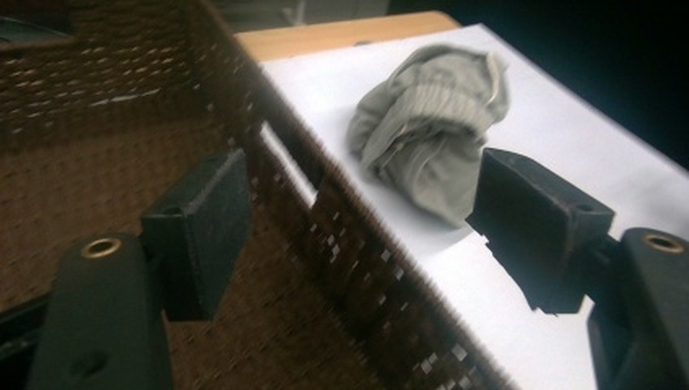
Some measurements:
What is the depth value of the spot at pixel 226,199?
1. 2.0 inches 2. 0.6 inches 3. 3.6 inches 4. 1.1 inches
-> 3.
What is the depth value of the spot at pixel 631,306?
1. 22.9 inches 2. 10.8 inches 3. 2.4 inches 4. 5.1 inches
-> 3.
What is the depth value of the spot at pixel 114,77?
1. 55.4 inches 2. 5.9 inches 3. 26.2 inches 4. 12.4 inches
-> 4.
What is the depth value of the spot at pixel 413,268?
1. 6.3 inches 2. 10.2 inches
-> 1.
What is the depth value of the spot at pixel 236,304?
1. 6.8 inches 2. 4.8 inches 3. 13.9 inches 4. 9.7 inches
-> 4.
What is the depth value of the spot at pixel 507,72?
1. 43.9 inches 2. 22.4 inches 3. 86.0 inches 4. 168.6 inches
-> 2.
